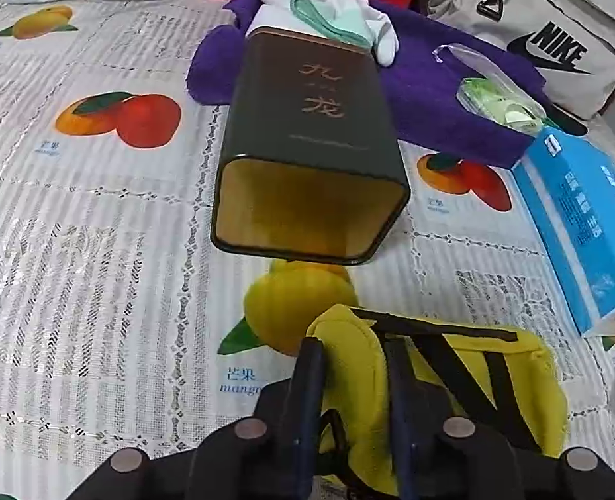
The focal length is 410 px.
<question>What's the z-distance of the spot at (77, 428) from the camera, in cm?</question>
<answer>about 12.8 centimetres</answer>
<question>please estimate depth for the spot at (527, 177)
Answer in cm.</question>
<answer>about 29.1 centimetres</answer>
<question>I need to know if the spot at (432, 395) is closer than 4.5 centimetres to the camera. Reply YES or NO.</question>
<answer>NO</answer>
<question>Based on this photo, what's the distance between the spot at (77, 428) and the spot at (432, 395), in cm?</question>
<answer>about 13.0 centimetres</answer>
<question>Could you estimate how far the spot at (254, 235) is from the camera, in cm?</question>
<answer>about 18.8 centimetres</answer>
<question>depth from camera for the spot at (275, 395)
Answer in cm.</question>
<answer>about 10.0 centimetres</answer>
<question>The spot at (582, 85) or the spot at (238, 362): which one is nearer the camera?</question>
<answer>the spot at (238, 362)</answer>
